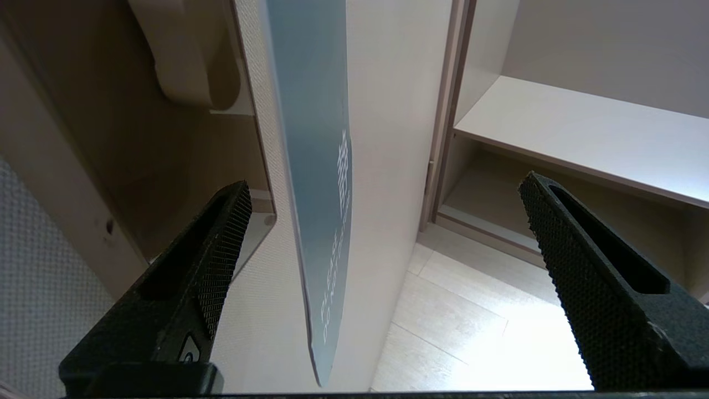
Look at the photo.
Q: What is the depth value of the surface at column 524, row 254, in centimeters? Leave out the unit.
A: 119.6
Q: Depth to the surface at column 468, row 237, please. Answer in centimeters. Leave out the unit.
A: 127.9
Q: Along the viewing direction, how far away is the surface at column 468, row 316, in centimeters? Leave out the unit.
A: 106.2
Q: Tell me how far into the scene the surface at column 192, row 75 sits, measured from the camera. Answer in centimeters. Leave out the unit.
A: 10.2
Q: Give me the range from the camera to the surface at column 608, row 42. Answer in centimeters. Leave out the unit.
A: 114.8
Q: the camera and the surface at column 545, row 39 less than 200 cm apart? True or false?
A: True
